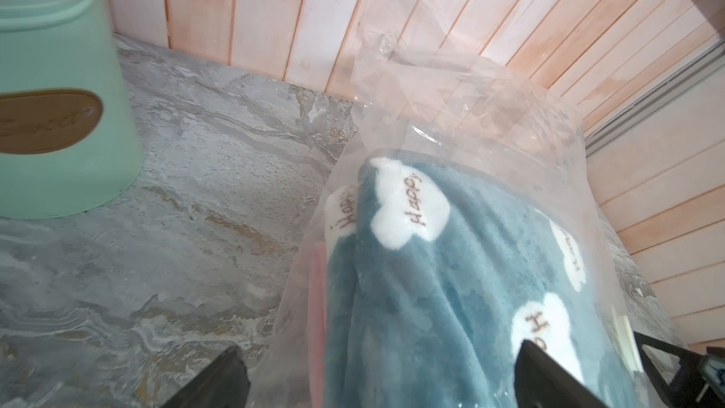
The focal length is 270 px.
the oval brown label L/R of the fingertips = left
the oval brown label approach depth from the gripper tips (centimeters) = 9.5
wrist-cam vertical offset from the tool axis to the oval brown label (centimeters) = up by 5.5
